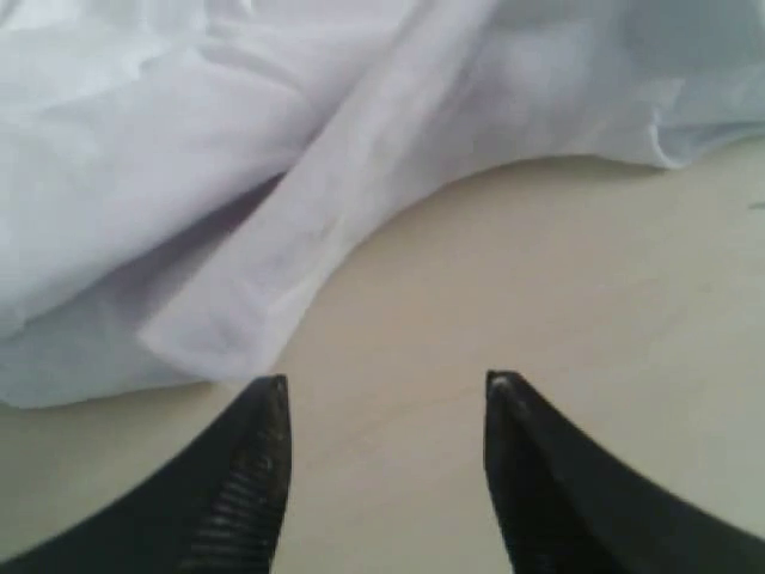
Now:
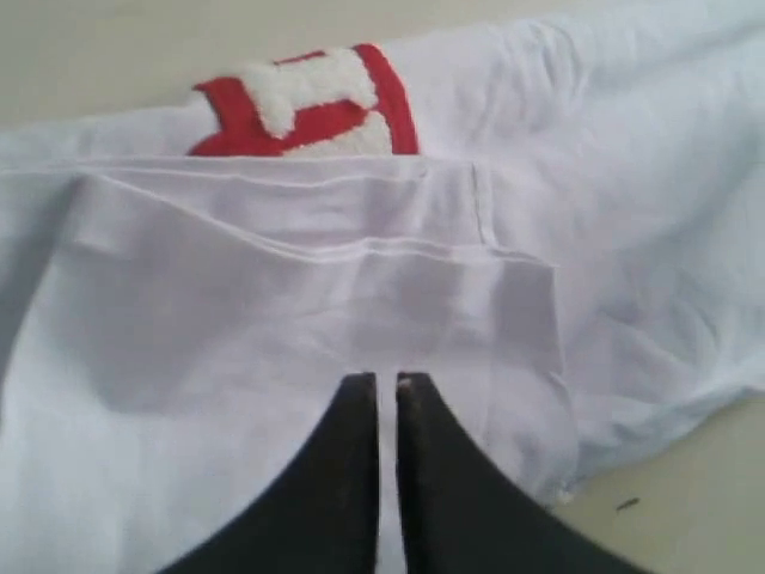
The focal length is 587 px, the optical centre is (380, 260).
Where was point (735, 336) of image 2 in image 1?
out of view
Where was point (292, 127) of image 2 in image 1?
out of view
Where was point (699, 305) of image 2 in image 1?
out of view
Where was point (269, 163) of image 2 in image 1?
out of view
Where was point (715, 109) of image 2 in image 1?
out of view
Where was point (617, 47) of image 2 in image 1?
out of view
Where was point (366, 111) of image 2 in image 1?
out of view
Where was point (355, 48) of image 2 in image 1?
out of view
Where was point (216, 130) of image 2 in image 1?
out of view
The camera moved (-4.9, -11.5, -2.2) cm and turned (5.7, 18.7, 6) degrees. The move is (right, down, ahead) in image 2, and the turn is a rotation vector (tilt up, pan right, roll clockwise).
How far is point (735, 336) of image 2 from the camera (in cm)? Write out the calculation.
In image 1: out of view, so can't triangulate
Depth ~ 30.6 cm
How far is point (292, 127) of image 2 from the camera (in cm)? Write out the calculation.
In image 1: out of view, so can't triangulate
Depth ~ 18.5 cm
